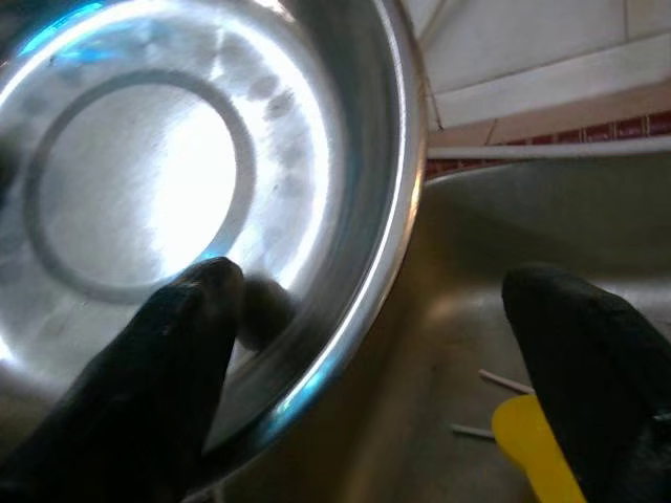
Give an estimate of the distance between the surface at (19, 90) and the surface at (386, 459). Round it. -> 32 centimeters.
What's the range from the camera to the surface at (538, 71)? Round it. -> 37 centimeters.
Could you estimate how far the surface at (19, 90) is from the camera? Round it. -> 14 centimeters.
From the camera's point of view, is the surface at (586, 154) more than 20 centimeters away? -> Yep.
